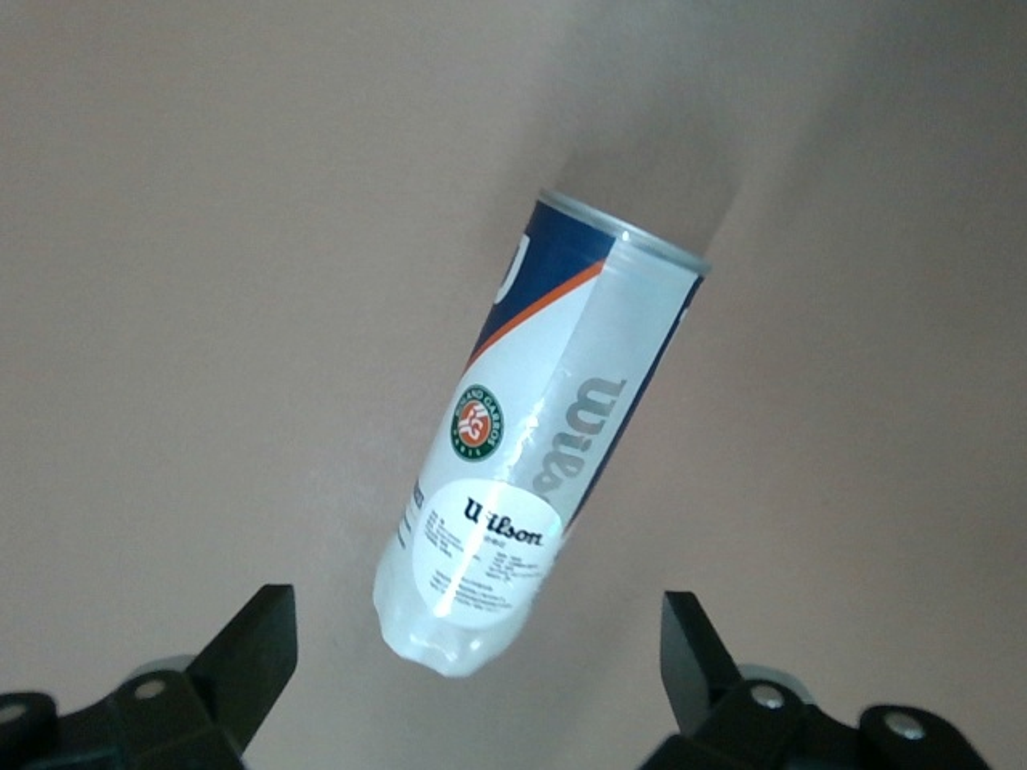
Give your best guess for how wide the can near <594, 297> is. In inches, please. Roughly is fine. Approximately 3in.
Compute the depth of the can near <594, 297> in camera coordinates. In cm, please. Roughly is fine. Roughly 22cm from the viewpoint.
